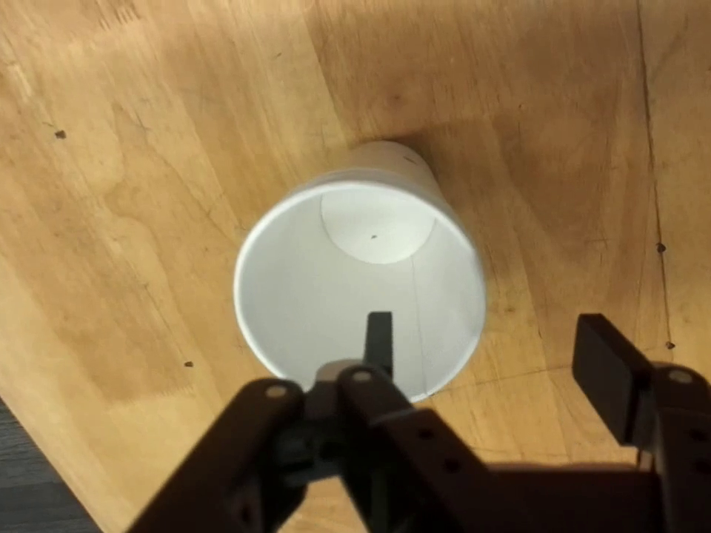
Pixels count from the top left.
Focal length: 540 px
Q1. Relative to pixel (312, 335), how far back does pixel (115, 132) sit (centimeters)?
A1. 7.7 cm

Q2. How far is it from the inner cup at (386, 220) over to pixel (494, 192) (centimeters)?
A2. 6.3 cm

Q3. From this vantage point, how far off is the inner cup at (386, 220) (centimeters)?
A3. 28.8 cm

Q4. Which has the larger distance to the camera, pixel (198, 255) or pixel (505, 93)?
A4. Pixel (198, 255)

